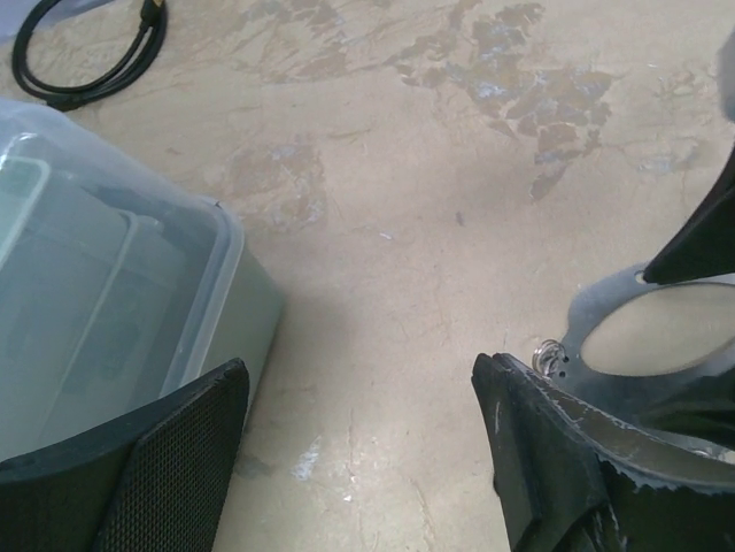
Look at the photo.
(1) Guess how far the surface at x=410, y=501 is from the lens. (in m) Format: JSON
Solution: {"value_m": 0.297}
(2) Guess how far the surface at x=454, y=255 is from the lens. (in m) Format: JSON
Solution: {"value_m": 0.338}
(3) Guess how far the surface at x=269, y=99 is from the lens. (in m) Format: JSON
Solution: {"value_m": 0.409}
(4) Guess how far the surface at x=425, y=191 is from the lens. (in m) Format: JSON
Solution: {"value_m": 0.356}
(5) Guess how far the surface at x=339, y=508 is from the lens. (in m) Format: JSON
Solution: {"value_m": 0.304}
